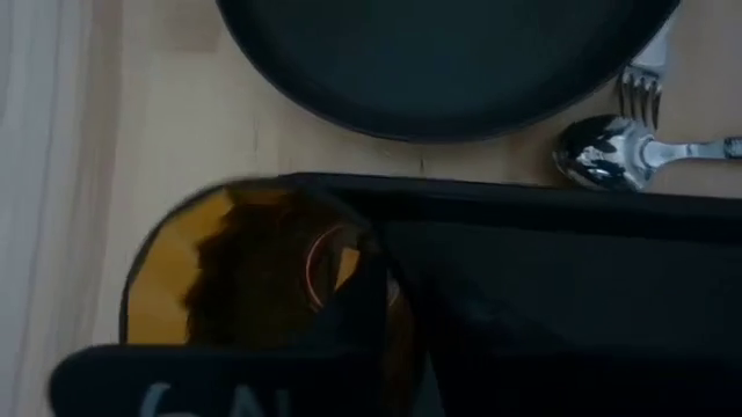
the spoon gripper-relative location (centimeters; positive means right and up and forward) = [+10.5, +1.9, +8.5]
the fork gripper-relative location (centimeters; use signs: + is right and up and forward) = [+13.7, +5.7, +12.2]
